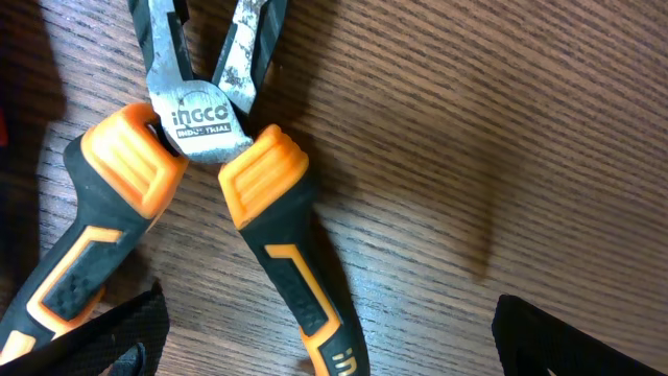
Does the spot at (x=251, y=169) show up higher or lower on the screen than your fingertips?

The spot at (x=251, y=169) is higher in the shot.

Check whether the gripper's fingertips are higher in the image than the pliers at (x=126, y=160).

No.

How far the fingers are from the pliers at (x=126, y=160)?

The gap between the jaw tips and the pliers at (x=126, y=160) is about 0.063 m.

